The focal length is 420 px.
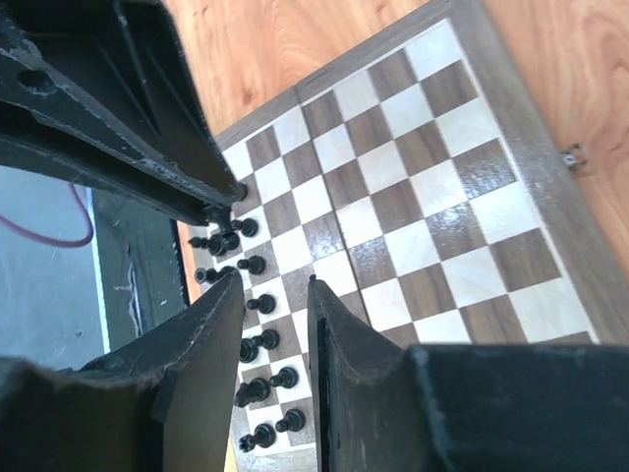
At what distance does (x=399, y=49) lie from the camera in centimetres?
30.7

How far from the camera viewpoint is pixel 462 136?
28.0 centimetres

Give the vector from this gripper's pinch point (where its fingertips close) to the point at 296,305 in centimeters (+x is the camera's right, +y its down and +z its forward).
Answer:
(0.0, 3.6, 17.3)

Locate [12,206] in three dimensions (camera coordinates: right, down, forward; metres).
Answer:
(-0.445, -0.044, 0.593)

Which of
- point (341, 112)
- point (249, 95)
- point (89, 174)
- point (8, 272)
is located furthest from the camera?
point (8, 272)

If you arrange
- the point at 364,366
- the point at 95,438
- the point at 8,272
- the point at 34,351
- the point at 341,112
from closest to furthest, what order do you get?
the point at 95,438
the point at 364,366
the point at 341,112
the point at 34,351
the point at 8,272

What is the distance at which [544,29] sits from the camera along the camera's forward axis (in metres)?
0.287

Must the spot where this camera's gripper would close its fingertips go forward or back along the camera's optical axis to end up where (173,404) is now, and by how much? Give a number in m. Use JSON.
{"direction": "back", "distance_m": 0.085}

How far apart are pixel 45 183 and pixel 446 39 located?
1.749 feet

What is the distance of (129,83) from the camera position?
144 mm

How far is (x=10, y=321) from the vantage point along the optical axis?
0.554m

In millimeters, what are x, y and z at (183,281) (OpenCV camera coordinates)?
(-133, 46, 420)

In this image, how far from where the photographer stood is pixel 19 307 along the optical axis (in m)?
0.548

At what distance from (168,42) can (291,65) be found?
244 millimetres

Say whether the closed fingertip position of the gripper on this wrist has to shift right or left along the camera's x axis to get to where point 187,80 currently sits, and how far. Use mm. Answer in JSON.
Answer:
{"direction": "left", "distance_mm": 35}

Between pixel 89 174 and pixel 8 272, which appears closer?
pixel 89 174

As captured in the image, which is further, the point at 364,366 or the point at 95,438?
the point at 364,366

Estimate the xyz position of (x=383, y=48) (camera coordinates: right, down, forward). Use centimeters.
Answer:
(5.1, -13.8, 31.3)

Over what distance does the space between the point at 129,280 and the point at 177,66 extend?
339 mm

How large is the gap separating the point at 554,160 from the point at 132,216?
40.1cm

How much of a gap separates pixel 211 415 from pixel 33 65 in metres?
0.100

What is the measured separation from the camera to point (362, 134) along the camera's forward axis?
31.3 cm

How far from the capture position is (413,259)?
0.285 m

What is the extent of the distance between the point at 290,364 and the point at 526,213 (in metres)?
0.191

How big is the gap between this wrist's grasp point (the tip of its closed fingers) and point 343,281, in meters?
0.162

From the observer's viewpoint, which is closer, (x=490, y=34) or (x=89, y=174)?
(x=89, y=174)

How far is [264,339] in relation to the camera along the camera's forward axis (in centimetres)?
32.3
